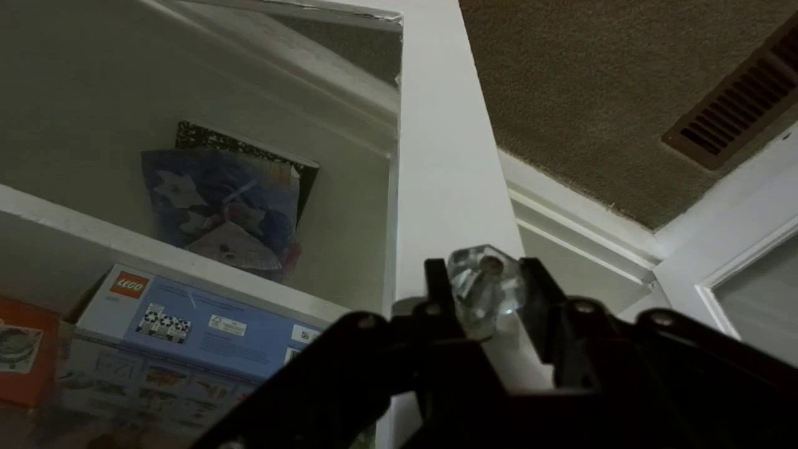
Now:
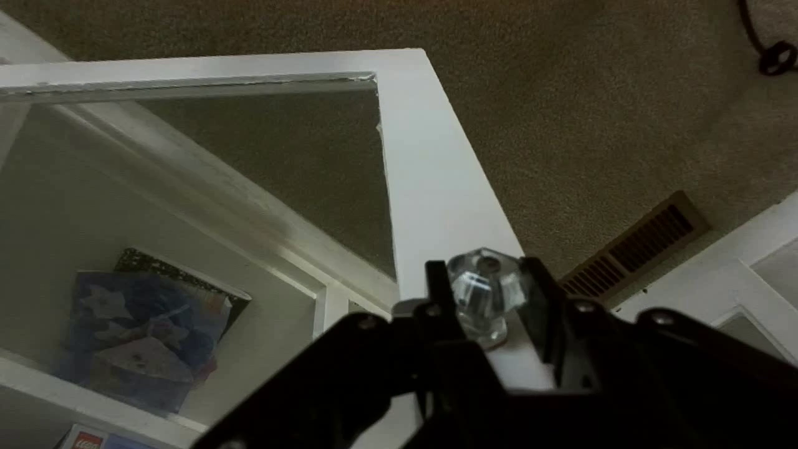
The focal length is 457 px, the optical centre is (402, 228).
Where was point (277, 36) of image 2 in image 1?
out of view
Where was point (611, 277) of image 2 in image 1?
[775, 89]
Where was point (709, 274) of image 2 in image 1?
out of view
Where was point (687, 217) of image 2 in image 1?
out of view
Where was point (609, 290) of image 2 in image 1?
[777, 109]
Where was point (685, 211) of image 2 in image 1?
out of view
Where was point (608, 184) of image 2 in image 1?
out of view
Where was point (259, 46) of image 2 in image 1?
out of view
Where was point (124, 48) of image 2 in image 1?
out of view
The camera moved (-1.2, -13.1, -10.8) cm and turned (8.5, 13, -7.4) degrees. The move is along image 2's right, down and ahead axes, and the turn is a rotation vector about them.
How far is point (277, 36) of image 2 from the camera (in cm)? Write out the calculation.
Same point in image 1: out of view, so can't triangulate
Depth ~ 60.6 cm
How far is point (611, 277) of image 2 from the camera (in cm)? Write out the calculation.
Same point in image 1: (775, 89)
Lens distortion: small
Corrected for the turn = (775, 89) rotated by (-8.5, -13, 7.4) degrees = (629, 209)
Parallax in y = 209 - 277 = -68 px
Pixels from centre = 209 - 228 = -19 px
Depth = (focal length * move down - pixels from centre * move ahead) / parallax = (457 * (-13.1) - (-19) * (-10.8)) / (-68) = (-5986.7 - 205.2) / (-68) = -6191.9 / (-68) = 91.1 cm
